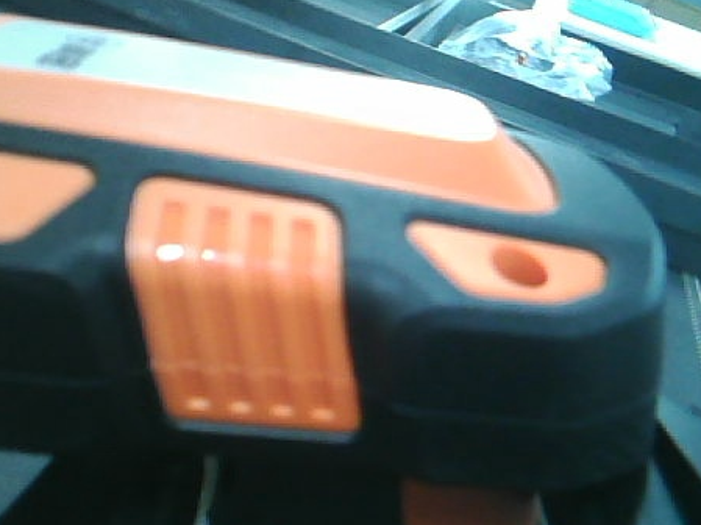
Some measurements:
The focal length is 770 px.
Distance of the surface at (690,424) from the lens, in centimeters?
About 9.8 cm from the camera.

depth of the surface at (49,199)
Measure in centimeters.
The camera is 7.0 cm from the surface at (49,199).

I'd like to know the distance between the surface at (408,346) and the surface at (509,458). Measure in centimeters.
Roughly 1.7 cm in a straight line.

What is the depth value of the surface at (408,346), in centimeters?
Its depth is about 6.8 cm.

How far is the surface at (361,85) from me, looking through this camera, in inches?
Estimated at 4.1 in.

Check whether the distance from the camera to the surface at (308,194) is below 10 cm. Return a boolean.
True

